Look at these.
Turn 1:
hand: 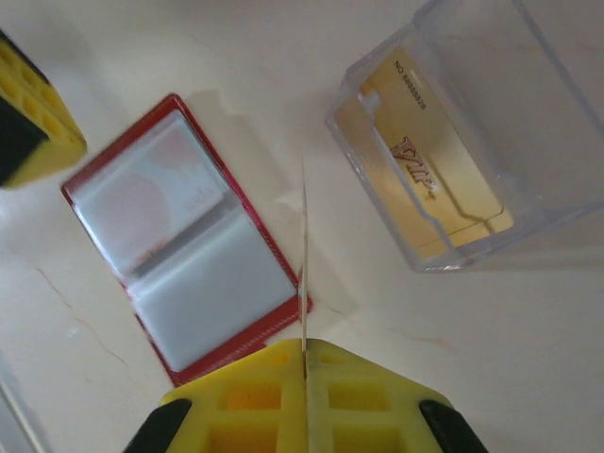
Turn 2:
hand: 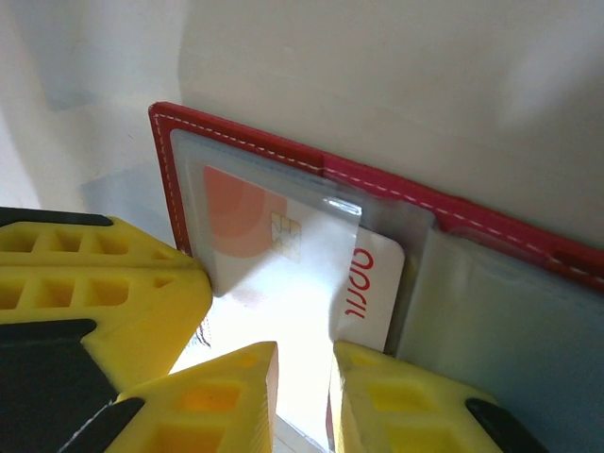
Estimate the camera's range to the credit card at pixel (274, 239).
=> Depth: 89 millimeters.
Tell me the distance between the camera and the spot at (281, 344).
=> About 109 millimeters from the camera.
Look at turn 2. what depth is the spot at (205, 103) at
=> It's about 96 millimeters away.
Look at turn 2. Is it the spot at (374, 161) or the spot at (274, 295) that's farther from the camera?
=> The spot at (274, 295) sits farther back.
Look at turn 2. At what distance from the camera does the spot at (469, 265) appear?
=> Roughly 62 millimeters.
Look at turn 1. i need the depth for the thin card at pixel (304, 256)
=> The depth is 218 millimeters.
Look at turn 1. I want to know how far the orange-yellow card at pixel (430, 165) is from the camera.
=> The depth is 171 millimeters.
